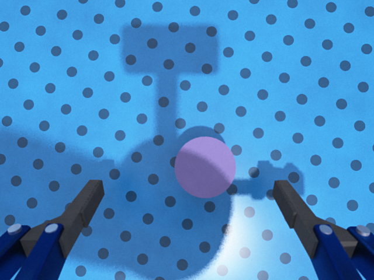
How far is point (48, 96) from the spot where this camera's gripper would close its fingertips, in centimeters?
11.8

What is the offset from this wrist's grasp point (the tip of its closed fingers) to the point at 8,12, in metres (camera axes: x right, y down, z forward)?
(-0.129, -0.119, 0.035)

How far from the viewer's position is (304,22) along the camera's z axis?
162 millimetres

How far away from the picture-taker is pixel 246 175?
6.20 inches

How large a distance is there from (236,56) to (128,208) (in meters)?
0.129

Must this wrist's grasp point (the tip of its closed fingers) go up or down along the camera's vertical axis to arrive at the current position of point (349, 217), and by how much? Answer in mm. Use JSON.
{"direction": "down", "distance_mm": 25}

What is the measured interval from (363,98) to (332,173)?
56 millimetres

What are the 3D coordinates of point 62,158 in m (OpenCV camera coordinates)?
(-0.086, 0.013, 0.161)

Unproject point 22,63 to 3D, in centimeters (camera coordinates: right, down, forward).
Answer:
(-11.7, -5.5, 16.5)

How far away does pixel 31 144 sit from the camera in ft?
0.530

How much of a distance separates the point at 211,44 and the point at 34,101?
13.1 cm

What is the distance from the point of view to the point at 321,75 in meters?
0.160

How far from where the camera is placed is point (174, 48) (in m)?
0.163

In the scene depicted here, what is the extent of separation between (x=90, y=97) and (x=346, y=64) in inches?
7.07

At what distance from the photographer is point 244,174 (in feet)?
0.517

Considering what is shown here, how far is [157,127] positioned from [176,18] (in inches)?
3.10

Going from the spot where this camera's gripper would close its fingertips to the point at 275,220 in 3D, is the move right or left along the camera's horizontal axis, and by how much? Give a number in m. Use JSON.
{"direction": "right", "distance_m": 0.058}

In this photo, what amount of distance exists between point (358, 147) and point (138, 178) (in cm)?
15.1

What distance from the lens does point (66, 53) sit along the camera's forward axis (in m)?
0.165

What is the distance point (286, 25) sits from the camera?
162 mm

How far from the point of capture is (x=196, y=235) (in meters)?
0.156

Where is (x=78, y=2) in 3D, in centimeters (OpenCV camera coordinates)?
(-7.8, -9.9, 16.6)
